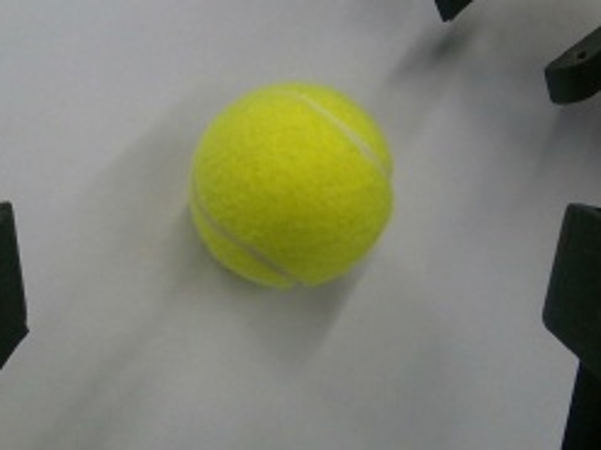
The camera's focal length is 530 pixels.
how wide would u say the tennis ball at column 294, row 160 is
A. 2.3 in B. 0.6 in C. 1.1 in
A. 2.3 in

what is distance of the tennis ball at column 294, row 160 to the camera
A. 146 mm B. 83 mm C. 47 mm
A. 146 mm

